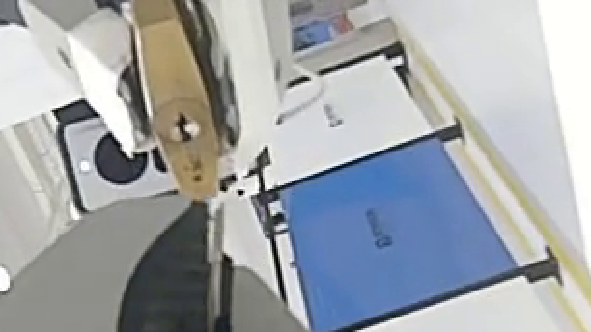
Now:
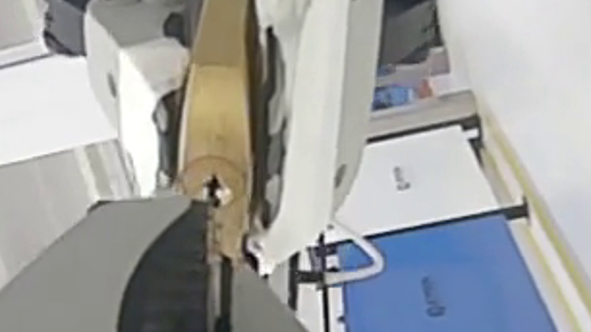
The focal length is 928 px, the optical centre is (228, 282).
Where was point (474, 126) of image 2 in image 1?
[397, 54]
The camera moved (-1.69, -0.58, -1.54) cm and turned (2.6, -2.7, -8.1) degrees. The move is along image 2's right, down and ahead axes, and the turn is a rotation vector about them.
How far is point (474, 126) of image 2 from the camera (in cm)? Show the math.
Same point in image 1: (397, 54)
Lens distortion: small
Without the rotation = (397, 54) rotated by (-2.6, 2.7, 8.1) degrees = (468, 125)
Disparity in x = 468 - 474 = -6 px, too small to triangulate
Depth ≈ 554.6 cm
